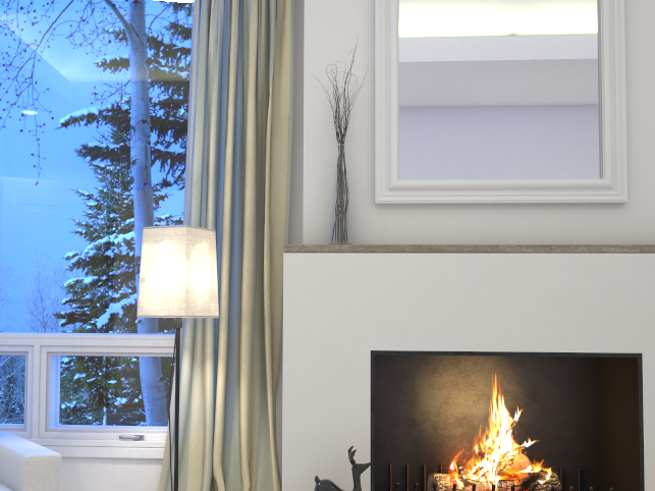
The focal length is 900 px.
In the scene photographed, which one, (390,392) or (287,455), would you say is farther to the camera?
(390,392)

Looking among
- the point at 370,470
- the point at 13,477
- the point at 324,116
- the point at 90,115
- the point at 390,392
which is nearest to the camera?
the point at 13,477

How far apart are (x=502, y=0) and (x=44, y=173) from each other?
1.90 m

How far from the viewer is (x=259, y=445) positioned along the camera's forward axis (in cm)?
340

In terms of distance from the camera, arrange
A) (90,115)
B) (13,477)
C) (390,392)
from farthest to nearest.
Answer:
1. (90,115)
2. (390,392)
3. (13,477)

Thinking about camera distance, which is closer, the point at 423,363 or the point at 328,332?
the point at 328,332

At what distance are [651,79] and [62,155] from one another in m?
2.24

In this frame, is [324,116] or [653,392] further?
[324,116]

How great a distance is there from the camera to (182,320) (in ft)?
11.4

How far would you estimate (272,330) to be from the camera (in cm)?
343

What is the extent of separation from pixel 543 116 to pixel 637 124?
314 mm

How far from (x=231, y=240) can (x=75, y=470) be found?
3.58 feet

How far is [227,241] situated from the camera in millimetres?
3420

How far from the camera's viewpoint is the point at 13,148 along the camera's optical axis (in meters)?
3.65

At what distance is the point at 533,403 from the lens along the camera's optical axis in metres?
3.43

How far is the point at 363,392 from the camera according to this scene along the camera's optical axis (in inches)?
118

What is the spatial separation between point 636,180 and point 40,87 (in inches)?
91.8

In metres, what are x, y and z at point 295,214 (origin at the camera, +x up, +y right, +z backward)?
(0.12, -0.12, -3.53)

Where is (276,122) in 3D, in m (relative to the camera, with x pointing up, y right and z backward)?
(0.48, -0.20, -3.50)

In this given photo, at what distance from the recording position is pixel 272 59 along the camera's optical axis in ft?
11.4

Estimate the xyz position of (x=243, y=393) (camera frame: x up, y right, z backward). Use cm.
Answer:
(-56, -32, -337)

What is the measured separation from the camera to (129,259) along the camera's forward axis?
11.8 ft

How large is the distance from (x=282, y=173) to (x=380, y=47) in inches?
24.8
